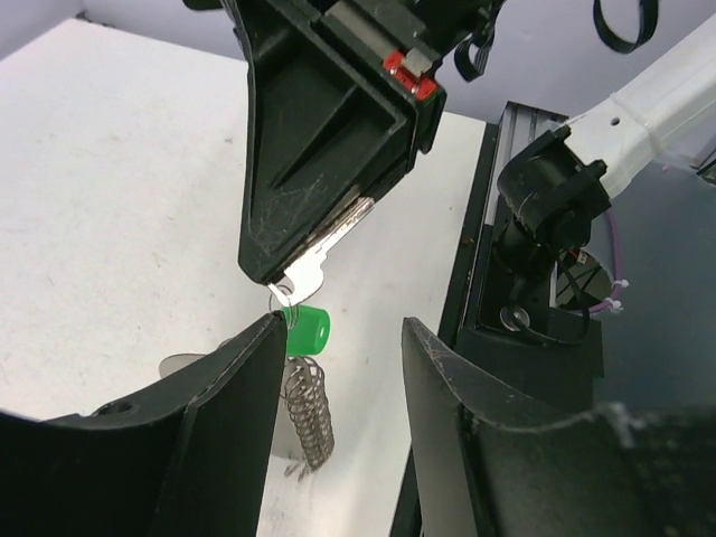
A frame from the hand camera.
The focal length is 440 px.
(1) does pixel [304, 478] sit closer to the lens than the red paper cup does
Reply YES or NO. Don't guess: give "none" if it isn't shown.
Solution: none
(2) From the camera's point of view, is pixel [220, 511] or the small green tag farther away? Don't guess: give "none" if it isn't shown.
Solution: the small green tag
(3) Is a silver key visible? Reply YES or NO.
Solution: YES
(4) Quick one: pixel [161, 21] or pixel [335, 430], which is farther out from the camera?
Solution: pixel [161, 21]
